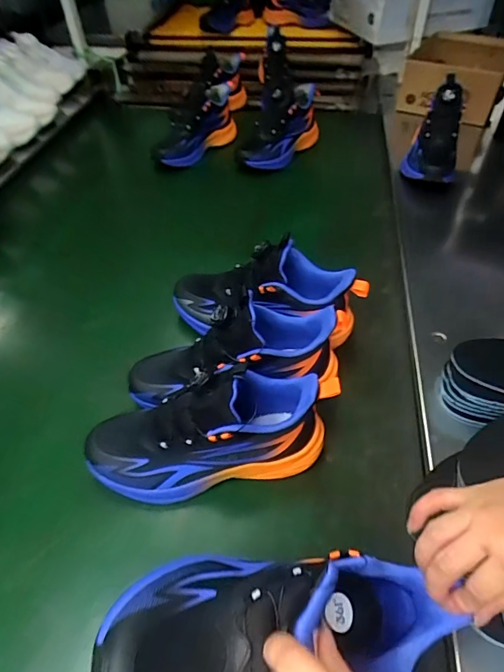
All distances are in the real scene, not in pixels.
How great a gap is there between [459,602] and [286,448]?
184 millimetres

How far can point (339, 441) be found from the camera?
0.48 m

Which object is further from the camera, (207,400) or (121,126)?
(121,126)

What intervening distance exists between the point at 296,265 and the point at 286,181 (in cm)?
51.4

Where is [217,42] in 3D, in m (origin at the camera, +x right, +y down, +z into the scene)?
(-0.130, -1.123, 1.635)

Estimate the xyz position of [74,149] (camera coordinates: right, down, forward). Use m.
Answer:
(-0.520, -0.544, 1.251)

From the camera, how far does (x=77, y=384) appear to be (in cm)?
58.3

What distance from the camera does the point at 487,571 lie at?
10.91 inches

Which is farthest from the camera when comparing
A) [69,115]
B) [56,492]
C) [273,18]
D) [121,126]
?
[273,18]

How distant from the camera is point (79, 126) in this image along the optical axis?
1298 millimetres

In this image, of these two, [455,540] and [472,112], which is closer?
[455,540]

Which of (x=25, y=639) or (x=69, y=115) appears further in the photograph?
(x=69, y=115)

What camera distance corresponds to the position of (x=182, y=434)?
408 mm

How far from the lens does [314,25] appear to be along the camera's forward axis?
1.64 metres

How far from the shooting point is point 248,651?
0.25 meters

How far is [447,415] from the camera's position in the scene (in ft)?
1.60

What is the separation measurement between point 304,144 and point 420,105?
1.071 feet

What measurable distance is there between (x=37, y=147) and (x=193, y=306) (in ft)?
2.77

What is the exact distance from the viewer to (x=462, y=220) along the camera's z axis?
1197mm

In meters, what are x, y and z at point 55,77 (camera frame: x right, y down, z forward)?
(-0.596, -0.781, 1.295)

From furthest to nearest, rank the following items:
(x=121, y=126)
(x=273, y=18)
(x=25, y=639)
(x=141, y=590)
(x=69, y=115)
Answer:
1. (x=273, y=18)
2. (x=121, y=126)
3. (x=69, y=115)
4. (x=25, y=639)
5. (x=141, y=590)

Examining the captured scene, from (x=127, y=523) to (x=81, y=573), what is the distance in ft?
0.19

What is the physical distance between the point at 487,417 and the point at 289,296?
25.6cm
